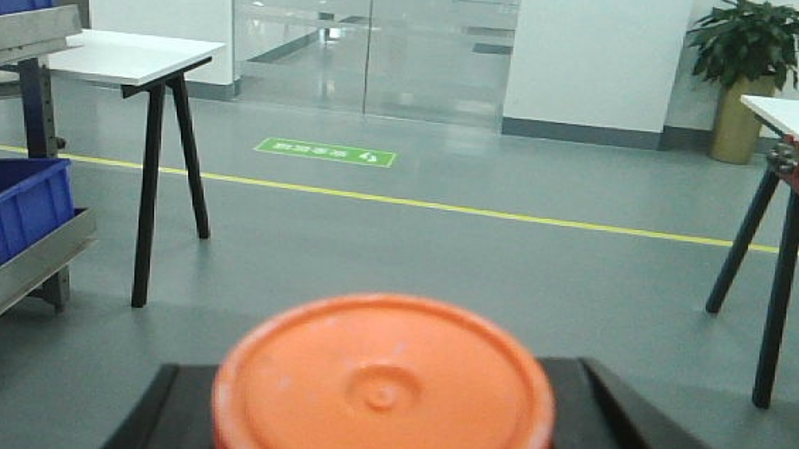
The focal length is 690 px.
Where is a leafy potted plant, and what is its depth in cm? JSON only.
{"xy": [751, 58], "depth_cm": 396.2}
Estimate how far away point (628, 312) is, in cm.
235.4
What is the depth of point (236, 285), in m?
2.340
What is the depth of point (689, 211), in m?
3.350
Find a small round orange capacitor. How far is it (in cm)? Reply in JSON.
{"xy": [382, 401], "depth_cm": 8.3}
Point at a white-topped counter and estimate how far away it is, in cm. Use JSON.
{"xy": [144, 55], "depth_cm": 218.4}
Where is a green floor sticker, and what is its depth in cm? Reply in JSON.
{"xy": [324, 154], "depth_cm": 380.2}
